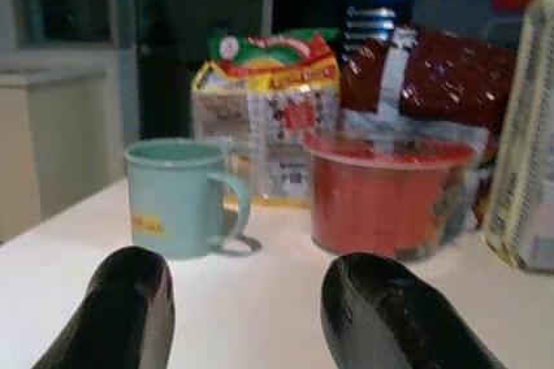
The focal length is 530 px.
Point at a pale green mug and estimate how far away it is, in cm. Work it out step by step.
Position in the image: (174, 198)
Edge pixels: (129, 202), (249, 192)
Size in the image = √((249 - 129)² + (202 - 192)²) = 120 px
Actual size ≈ 9.6 cm
Distance from the camera = focal length × actual size / size in the image = 530 × 9.6 / 120 = 42.4 cm
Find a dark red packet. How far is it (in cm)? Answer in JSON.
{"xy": [441, 77], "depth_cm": 44.3}
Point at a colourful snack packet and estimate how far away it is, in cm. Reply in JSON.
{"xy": [260, 104], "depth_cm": 49.7}
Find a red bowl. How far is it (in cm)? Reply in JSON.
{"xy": [382, 195], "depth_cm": 38.0}
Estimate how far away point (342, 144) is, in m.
0.43
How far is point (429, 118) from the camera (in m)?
0.45
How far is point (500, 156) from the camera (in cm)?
42.4
